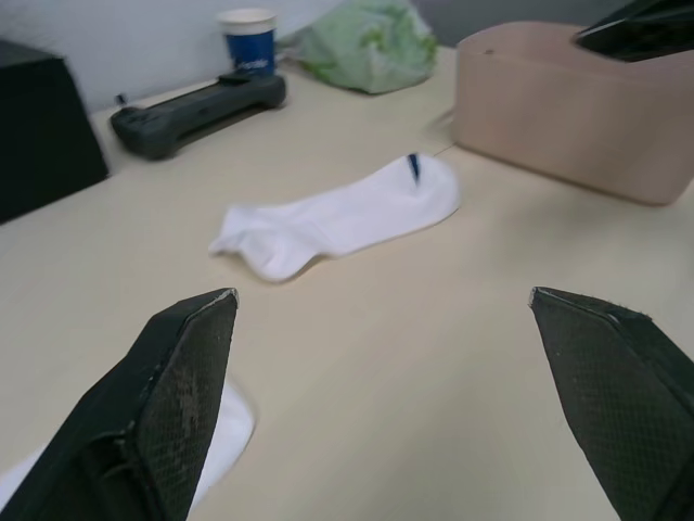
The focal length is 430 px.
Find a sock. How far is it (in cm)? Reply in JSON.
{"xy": [413, 192], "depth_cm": 39.4}
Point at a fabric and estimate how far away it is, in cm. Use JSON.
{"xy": [234, 420], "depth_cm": 23.3}
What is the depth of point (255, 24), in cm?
61.4
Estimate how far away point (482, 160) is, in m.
0.45
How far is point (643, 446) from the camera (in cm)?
6.4
